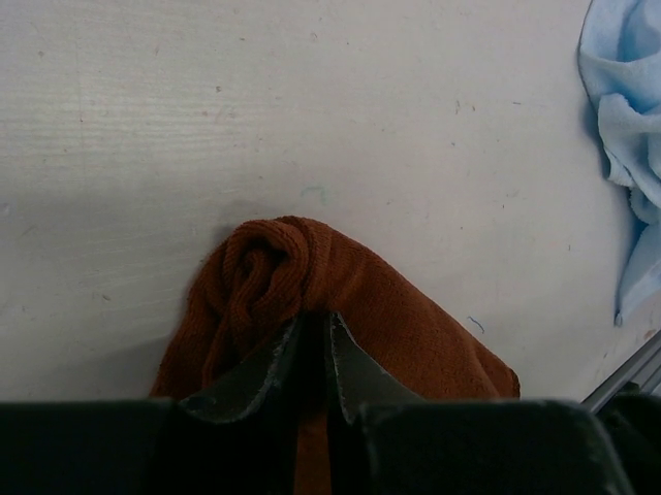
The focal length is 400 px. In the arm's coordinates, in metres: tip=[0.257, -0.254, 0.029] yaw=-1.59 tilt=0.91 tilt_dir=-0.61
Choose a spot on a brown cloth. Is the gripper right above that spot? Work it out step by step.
Brown cloth: at (279, 268)
Where the gripper would land: (315, 317)
Offset right in the image ≈ -0.017 m
Offset up in the image ≈ 0.021 m
Image right, in the arm's axes = (cos(yaw), sin(yaw)) = (cos(-1.59), sin(-1.59)) = (-0.019, -1.000)
Image up, in the arm's axes = (-sin(yaw), cos(yaw)) = (1.000, -0.019)
Move = offset right × image right + offset up × image up = -0.017 × (-0.019, -1.000) + 0.021 × (1.000, -0.019) = (0.021, 0.017) m
New position = tip + move = (0.257, -0.254) + (0.021, 0.017) = (0.278, -0.237) m
Length of the move = √(0.021² + 0.017²) = 0.027 m
Lined up (within 0.02 m)? 0.027 ≥ 0.02, so no
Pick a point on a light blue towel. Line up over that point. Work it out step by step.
Light blue towel: at (621, 38)
Where the gripper would land: (315, 317)
Offset right in the image ≈ 0.299 m
Offset up in the image ≈ 0.173 m
Image right, in the arm's axes = (cos(yaw), sin(yaw)) = (cos(-1.59), sin(-1.59)) = (-0.019, -1.000)
Image up, in the arm's axes = (-sin(yaw), cos(yaw)) = (1.000, -0.019)
Move = offset right × image right + offset up × image up = 0.299 × (-0.019, -1.000) + 0.173 × (1.000, -0.019) = (0.167, -0.302) m
New position = tip + move = (0.257, -0.254) + (0.167, -0.302) = (0.424, -0.556) m
Length of the move = √(0.167² + (-0.302)²) = 0.345 m
Lined up before the move (within 0.02 m)? 0.345 ≥ 0.02, so no
